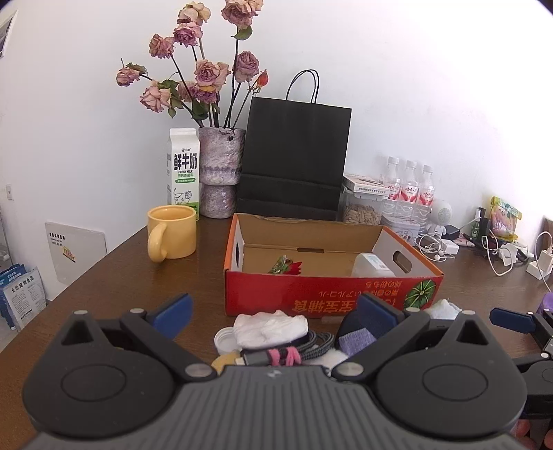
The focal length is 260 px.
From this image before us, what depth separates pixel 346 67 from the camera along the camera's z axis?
0.624 meters

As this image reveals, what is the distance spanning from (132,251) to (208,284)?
19.2cm

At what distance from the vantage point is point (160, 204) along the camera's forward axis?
2.631ft

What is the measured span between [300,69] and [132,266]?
663 millimetres

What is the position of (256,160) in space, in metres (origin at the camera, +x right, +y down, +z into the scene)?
(-0.045, -0.178, 0.633)

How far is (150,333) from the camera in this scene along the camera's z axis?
7.5 centimetres

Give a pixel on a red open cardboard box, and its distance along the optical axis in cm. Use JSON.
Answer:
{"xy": [332, 296], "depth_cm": 32.6}

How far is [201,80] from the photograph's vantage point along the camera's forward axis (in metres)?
0.476

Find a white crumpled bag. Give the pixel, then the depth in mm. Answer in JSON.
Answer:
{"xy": [270, 327], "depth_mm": 233}

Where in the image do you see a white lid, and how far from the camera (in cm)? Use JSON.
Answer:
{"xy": [225, 339], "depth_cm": 26.5}

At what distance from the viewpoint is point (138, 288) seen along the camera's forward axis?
1.161 feet

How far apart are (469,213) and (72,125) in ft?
5.052

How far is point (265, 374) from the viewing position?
58mm

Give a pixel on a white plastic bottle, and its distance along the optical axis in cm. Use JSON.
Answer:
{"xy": [372, 265], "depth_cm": 36.5}

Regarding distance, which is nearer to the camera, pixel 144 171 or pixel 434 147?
pixel 434 147

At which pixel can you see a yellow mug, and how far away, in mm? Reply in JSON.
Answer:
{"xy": [171, 232], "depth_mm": 431}

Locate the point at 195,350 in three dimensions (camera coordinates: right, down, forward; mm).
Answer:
(-92, 136, 264)

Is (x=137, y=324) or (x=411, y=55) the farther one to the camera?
(x=411, y=55)

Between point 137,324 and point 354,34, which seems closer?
point 137,324

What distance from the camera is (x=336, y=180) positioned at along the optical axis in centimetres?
62.8

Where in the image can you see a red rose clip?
(289, 267)

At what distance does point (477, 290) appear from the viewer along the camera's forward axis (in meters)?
0.439

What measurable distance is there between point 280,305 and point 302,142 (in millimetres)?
430
